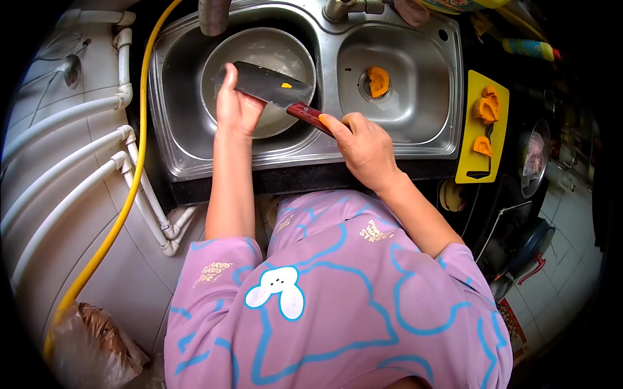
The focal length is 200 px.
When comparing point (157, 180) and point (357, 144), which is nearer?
point (357, 144)

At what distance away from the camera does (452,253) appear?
24.3 centimetres

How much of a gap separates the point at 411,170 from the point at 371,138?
22.8 cm

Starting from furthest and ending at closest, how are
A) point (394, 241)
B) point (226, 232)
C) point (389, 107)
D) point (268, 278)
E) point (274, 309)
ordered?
1. point (389, 107)
2. point (226, 232)
3. point (394, 241)
4. point (268, 278)
5. point (274, 309)

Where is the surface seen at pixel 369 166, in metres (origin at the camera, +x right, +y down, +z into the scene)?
(0.099, -0.052, 0.284)

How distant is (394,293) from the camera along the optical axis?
165 mm

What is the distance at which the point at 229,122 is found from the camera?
10.96 inches

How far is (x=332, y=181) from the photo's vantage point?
437 millimetres

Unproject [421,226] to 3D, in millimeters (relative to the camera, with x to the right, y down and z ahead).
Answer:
(193, 41, 282)

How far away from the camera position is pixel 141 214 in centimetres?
32.1

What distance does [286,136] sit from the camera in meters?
0.449

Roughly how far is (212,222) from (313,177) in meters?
0.231

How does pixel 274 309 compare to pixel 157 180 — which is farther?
pixel 157 180

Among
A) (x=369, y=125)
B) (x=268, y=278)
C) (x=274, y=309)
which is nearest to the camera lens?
(x=274, y=309)

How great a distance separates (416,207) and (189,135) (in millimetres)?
517

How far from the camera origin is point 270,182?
442mm

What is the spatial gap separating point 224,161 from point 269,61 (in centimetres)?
32.8

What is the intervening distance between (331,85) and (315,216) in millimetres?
267

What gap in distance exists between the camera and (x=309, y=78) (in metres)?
0.429

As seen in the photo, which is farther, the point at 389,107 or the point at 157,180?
the point at 389,107

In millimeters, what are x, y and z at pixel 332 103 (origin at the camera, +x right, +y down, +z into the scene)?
(59, -196, 365)

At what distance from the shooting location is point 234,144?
28.9 cm

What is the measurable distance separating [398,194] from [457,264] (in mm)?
154
